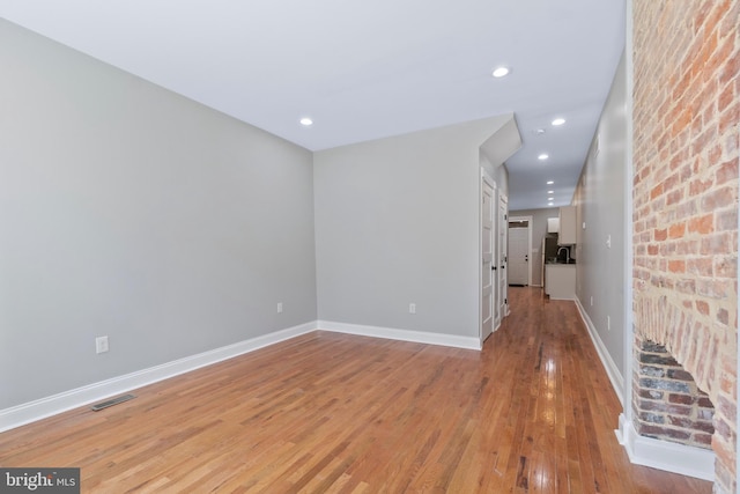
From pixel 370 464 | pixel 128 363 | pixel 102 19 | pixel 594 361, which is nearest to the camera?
pixel 370 464

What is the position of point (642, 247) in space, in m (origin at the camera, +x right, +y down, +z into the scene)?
(1.43, 0.00, 1.70)

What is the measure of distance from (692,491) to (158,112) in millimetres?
4305

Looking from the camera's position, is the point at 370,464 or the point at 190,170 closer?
the point at 370,464

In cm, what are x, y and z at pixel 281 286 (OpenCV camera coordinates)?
(-113, 50, 415)

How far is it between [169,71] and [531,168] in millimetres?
5393

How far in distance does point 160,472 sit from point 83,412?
1.12m

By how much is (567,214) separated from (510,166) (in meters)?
2.14

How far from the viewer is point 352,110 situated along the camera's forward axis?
3.42 metres

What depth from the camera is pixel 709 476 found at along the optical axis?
5.19ft

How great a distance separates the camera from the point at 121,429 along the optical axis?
208 centimetres

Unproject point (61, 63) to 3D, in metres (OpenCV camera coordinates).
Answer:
(-2.19, -1.31, 2.31)

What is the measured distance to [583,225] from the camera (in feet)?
17.2

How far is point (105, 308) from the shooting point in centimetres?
252

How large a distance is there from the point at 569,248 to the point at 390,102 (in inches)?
272

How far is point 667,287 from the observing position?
4.44 feet

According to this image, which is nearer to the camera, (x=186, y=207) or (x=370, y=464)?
(x=370, y=464)

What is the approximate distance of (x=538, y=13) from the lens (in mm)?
2014

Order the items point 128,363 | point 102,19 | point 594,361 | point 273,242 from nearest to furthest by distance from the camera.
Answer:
point 102,19
point 128,363
point 594,361
point 273,242

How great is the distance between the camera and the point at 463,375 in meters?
2.93

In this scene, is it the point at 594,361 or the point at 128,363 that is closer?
the point at 128,363

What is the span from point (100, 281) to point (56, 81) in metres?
1.45
